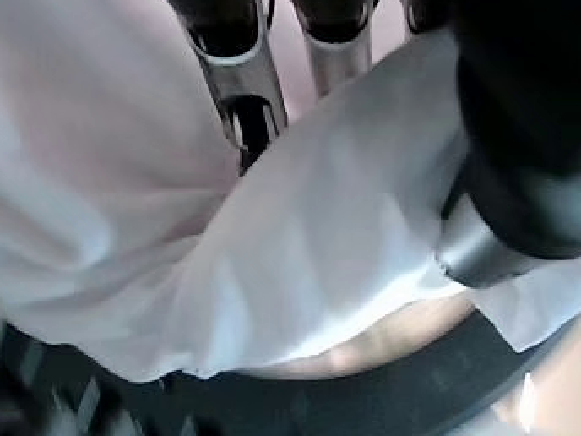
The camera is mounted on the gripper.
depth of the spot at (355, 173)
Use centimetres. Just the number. 9.8
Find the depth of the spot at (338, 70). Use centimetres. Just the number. 12.8
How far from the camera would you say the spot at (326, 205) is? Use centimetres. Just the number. 10.2
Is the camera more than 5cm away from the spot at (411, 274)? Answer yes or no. yes
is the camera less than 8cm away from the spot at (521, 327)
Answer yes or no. no
